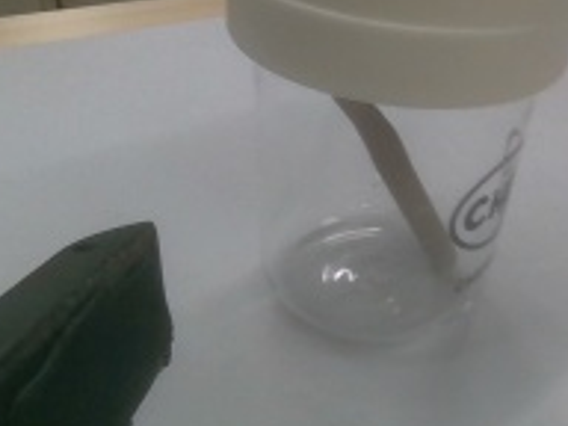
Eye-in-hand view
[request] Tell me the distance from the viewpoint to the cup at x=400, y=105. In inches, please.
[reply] It's about 4.9 inches away.
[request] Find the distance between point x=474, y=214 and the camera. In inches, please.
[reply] That's 6.1 inches.
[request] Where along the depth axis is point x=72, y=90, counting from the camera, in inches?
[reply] The camera is 12.2 inches from point x=72, y=90.
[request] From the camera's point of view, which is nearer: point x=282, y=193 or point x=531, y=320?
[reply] Point x=282, y=193, I think.
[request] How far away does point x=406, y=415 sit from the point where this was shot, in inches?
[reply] About 6.6 inches.
